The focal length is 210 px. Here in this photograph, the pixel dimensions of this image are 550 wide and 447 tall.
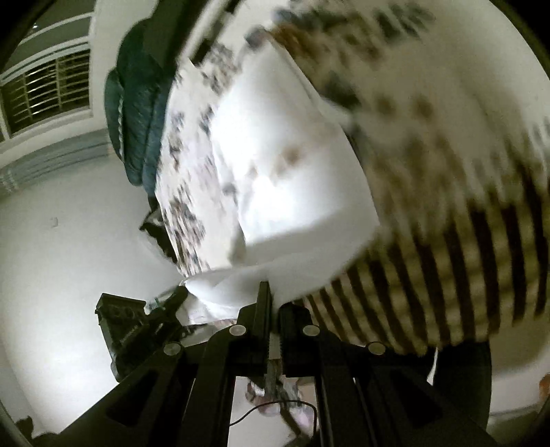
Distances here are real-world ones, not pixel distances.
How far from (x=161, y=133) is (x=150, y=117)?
0.363 feet

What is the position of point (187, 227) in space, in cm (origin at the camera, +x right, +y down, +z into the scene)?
(-31.4, -2.1, 71.9)

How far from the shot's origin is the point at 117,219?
173.0cm

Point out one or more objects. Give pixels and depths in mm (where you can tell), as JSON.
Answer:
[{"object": "dark blue-green quilt", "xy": [137, 113], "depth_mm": 678}, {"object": "barred window", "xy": [47, 92]}]

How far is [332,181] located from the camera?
0.534 ft

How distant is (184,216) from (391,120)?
0.712m

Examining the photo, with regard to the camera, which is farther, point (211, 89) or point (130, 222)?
point (130, 222)

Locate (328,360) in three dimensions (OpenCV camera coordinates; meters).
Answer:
(0.018, 0.043, 0.061)

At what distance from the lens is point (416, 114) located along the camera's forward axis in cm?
13.8

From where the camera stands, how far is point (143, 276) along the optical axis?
182.0cm

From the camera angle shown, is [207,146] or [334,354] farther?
[207,146]

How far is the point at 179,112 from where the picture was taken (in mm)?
577

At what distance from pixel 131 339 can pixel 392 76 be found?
15.80 inches

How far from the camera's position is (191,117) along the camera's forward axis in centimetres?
50.6

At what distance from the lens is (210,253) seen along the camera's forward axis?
1.936 feet

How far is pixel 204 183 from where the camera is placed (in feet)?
1.696

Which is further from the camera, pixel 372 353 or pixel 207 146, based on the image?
pixel 207 146

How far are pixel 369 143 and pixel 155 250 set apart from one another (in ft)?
7.295
